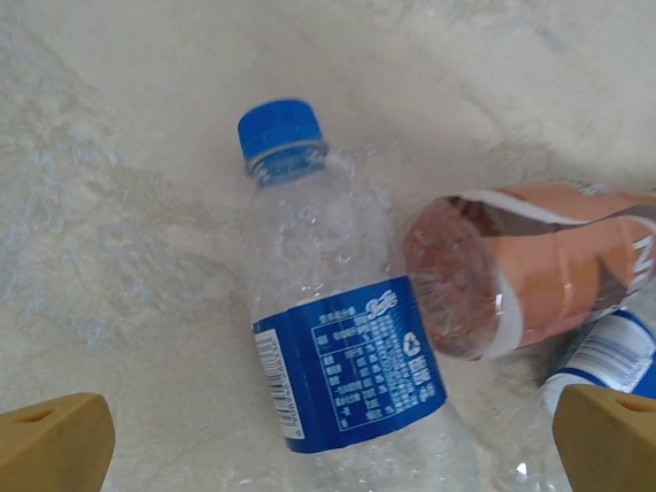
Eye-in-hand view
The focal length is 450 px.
**Question:** At what distance from the camera does the point at 75,356 appear?
1. 73.8 cm 2. 34.4 cm 3. 16.1 cm
**Answer:** 3

**Question:** Tell me the distance from the viewpoint to the blue-capped bottle at 336,353.
1. 25.5 cm 2. 12.8 cm 3. 3.2 cm 4. 6.4 cm
**Answer:** 2

**Question:** Need depth of the point at 252,453 from the camera.
1. 36.8 cm 2. 7.8 cm 3. 16.9 cm
**Answer:** 3

**Question:** Work out how far the point at 378,435 is from the camera's viewpoint.
1. 3.4 cm 2. 6.5 cm 3. 12.5 cm 4. 23.7 cm
**Answer:** 3

**Question:** So how far away from us is the point at 367,4 in this picture?
1. 2.0 cm 2. 21.4 cm 3. 4.4 cm 4. 9.7 cm
**Answer:** 2

**Question:** How far does the camera sit from the point at 404,432?
1. 6.0 cm 2. 26.4 cm 3. 12.6 cm 4. 2.9 cm
**Answer:** 3

